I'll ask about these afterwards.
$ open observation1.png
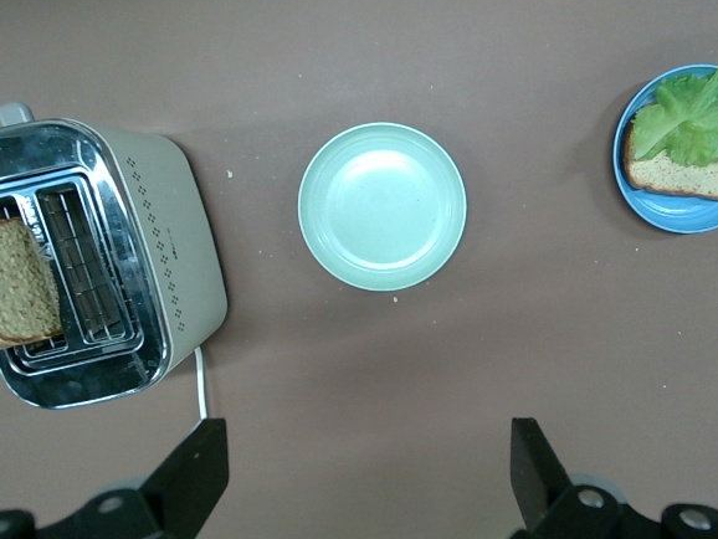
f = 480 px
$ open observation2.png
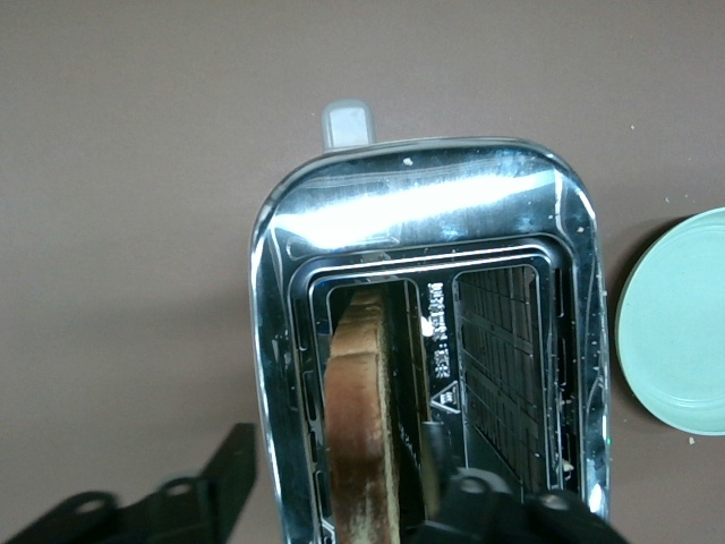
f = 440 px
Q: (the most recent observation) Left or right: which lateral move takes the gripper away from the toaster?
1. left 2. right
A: 1
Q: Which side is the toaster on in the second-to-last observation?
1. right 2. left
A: 2
